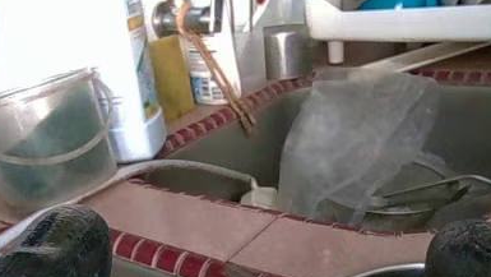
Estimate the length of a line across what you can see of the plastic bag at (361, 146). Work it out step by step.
Actual size ≈ 16.3 cm
Edges: (290, 132), (415, 157)
Apparent size = √((415 - 290)² + (157 - 132)²) = 127 px
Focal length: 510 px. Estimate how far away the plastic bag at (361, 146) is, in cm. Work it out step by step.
Distance = focal length × actual size / apparent size = 510 × 16.3 / 127 = 65.5 cm
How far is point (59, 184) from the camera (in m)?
0.405
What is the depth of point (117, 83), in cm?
46.9
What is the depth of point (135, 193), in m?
0.436
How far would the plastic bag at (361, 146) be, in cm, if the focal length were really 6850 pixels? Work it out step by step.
Distance = focal length × actual size / apparent size = 6850 × 16.3 / 127 = 879.2 cm
